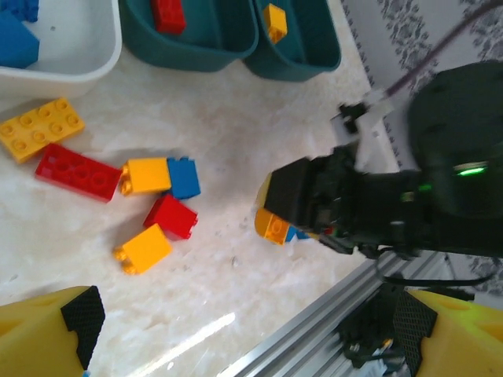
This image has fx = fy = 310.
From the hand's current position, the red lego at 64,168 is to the left.
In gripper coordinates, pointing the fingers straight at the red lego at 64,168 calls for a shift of 6.3 in to the left and 1.1 in down.
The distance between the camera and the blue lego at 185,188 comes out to 12.6 in.
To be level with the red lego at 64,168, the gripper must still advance 7.0 in.
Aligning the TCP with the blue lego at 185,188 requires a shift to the left.
